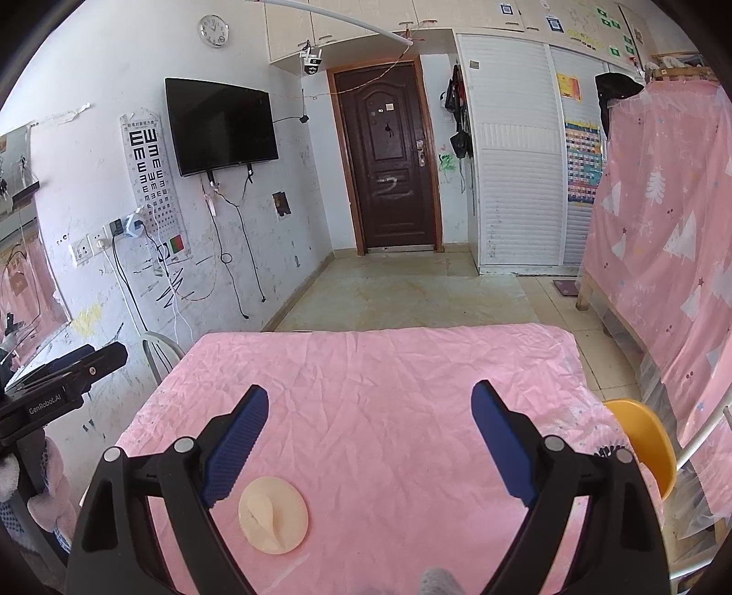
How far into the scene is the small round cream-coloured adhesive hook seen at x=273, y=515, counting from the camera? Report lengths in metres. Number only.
0.17
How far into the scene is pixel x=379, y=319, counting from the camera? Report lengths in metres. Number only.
1.83
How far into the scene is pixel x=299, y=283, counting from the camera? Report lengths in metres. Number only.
2.27
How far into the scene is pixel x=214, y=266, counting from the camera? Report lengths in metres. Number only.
1.32
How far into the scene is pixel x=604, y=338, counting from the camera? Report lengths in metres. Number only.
1.24
